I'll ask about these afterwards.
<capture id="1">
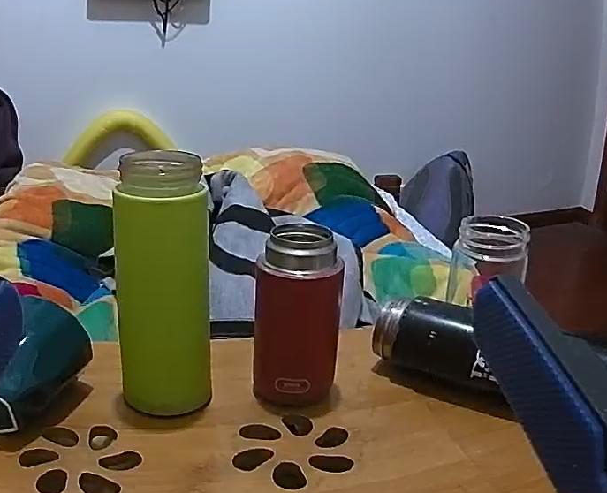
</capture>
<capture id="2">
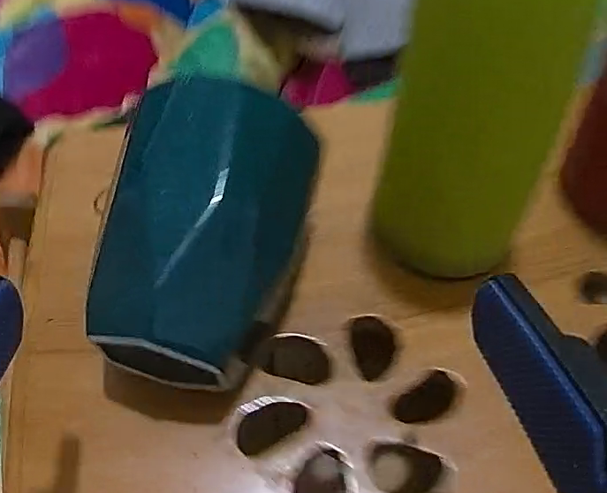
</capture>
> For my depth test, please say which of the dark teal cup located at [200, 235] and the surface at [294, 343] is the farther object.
The surface at [294, 343].
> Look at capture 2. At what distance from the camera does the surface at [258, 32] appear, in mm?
Roughly 442 mm.
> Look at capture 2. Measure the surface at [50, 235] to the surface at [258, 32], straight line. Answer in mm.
Roughly 298 mm.
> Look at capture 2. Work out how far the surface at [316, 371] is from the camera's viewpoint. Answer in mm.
Roughly 190 mm.
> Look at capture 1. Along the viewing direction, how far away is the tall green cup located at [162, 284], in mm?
Roughly 335 mm.
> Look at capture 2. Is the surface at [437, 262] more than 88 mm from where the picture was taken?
Yes.
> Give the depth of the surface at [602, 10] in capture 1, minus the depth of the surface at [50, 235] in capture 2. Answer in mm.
1951 mm.
